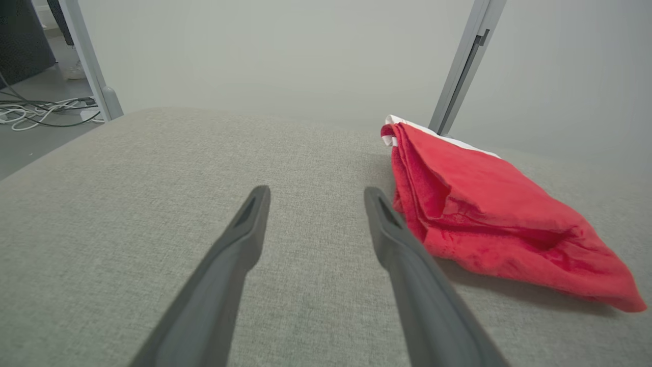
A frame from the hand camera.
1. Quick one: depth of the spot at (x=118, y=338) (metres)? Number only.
0.138
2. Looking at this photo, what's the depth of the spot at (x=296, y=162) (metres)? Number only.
0.287
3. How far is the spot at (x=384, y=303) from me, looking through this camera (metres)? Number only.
0.165
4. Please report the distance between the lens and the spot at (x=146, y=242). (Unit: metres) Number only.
0.187
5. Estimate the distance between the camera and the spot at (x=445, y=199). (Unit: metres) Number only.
0.180
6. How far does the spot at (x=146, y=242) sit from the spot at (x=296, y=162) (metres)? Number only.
0.159
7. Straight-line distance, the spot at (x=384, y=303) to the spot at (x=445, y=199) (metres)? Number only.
0.084
